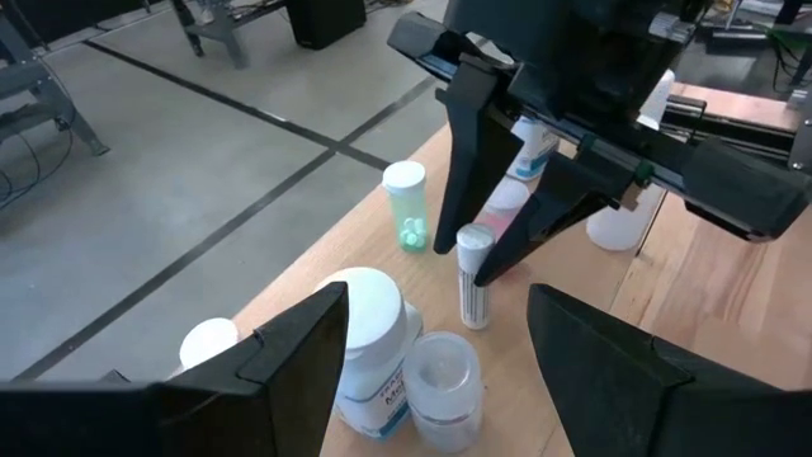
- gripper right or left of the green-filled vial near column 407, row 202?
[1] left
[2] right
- 2
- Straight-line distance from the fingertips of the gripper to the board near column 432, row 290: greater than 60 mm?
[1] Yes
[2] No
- 1
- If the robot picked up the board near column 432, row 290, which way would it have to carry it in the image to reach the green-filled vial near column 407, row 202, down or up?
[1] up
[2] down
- 1
